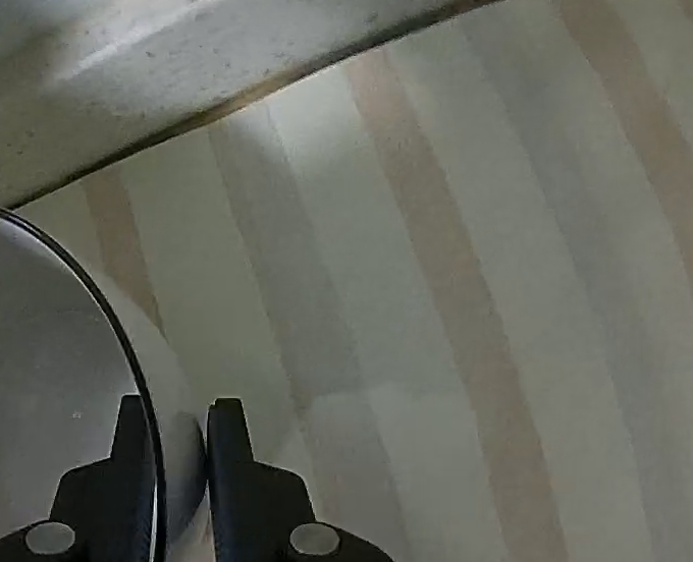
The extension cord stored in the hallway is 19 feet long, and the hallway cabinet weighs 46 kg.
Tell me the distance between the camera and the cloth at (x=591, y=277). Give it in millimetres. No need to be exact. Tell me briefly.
The depth is 138 mm.
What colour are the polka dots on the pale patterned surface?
The surface has stripes, not polka dots.
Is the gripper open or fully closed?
It is partly open.
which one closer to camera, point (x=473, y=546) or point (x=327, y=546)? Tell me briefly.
Point (x=327, y=546).
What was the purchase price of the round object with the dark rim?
The price of the round object cannot be determined from the photo.
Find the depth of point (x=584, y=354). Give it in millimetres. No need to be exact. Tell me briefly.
Its depth is about 136 mm.
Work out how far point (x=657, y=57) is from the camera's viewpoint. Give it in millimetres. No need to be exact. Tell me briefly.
I'd say 142 mm.
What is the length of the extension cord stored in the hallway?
It is 19 feet long.
